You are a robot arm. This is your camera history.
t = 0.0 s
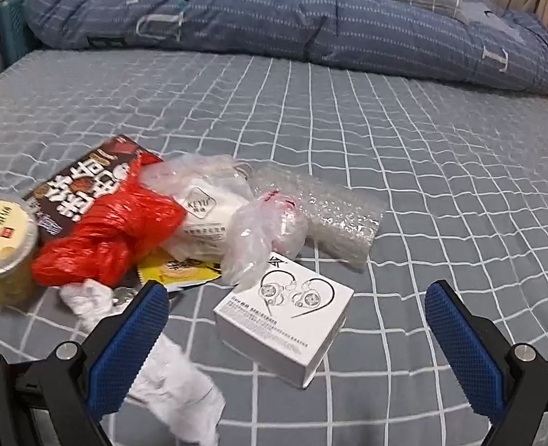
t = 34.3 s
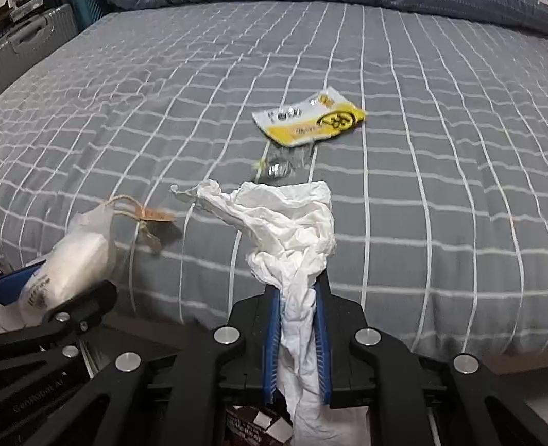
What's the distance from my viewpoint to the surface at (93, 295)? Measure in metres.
0.148

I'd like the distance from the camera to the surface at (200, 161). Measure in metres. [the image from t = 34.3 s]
0.311

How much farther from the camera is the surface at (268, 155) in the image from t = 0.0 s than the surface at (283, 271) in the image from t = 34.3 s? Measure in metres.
0.283

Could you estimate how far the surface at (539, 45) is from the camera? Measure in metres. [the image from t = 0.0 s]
0.696

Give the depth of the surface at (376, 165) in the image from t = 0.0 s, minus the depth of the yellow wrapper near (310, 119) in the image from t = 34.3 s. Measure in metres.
0.075

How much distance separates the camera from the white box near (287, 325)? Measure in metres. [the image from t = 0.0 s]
0.191

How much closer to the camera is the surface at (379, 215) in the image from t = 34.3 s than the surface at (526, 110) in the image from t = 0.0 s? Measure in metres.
0.497

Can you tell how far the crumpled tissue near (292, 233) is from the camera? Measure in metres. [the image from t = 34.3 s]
0.126

